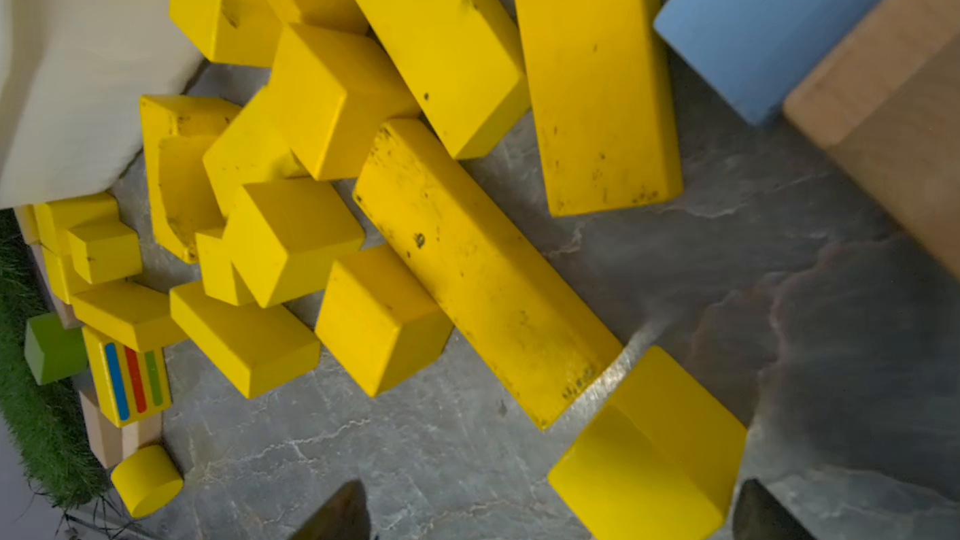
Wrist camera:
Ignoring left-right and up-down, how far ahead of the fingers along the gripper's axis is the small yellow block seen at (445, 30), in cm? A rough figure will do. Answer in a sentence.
Ignoring sideways offset, the small yellow block seen at (445, 30) is ahead of the fingertips along the gripper's pointing direction by 6 centimetres.
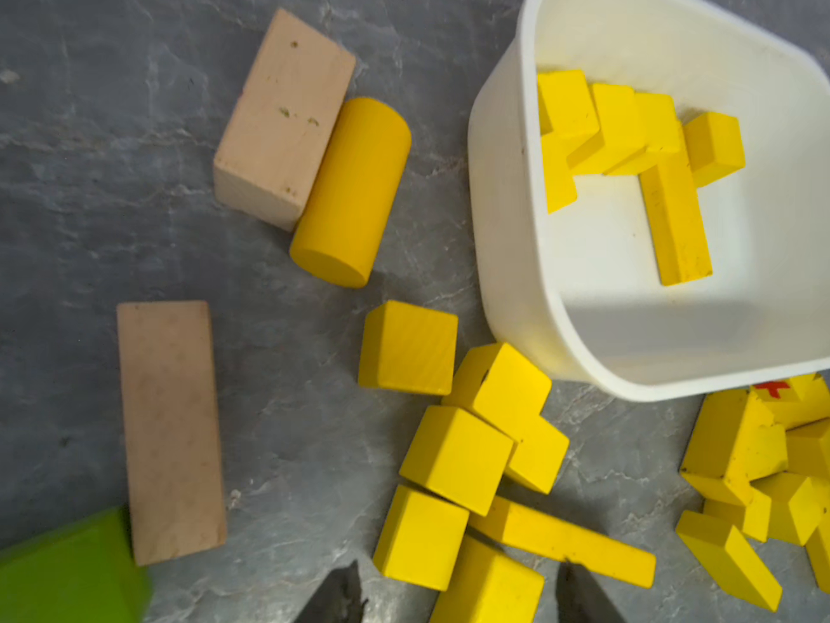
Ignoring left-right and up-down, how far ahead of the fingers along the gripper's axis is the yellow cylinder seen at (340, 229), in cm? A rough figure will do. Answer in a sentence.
Ignoring sideways offset, the yellow cylinder seen at (340, 229) is ahead of the fingertips along the gripper's pointing direction by 9 centimetres.
